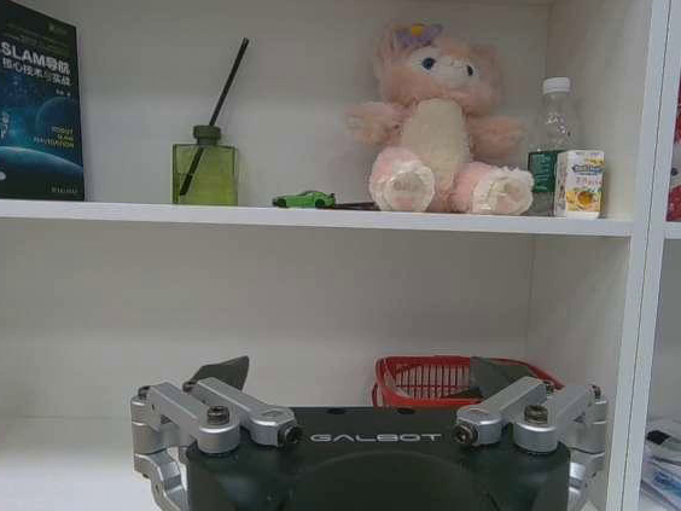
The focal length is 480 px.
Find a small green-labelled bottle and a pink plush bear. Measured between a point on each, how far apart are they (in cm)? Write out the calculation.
Small green-labelled bottle: at (204, 164), depth ≈ 69.2 cm
Pink plush bear: at (432, 122), depth ≈ 62.3 cm
Offset across the image ≈ 32.2 cm
Depth offset = 69.2 - 62.3 = 6.9 cm
Straight-line distance = sqrt(offset across the image^2 + depth offset^2) = sqrt(32.2^2 + 6.9^2) = 32.9 cm
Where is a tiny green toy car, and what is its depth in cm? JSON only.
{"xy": [308, 198], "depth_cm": 57.9}
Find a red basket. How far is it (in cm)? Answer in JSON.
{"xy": [411, 382], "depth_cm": 75.8}
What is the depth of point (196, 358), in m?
0.759
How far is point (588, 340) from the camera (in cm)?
59.7
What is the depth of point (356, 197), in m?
0.743
